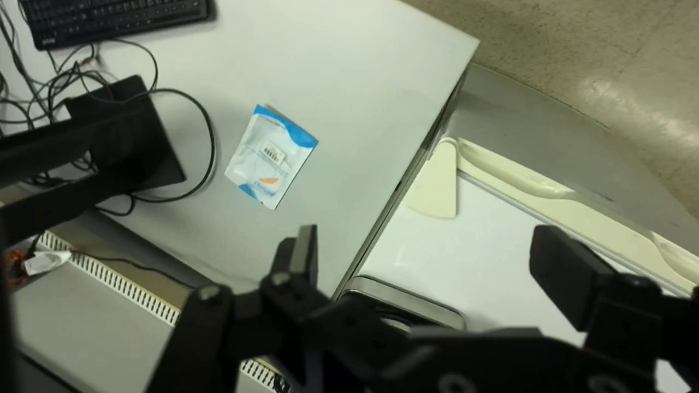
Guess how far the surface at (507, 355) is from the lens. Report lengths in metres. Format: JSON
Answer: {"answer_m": 0.091}
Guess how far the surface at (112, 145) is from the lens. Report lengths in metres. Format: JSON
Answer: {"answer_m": 0.959}
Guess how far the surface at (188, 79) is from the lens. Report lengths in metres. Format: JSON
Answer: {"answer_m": 0.814}
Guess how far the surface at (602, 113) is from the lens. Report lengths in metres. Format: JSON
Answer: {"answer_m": 1.198}
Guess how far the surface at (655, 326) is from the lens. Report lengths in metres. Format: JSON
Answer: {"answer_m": 0.091}
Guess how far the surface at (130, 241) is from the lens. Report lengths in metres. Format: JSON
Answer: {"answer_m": 1.051}
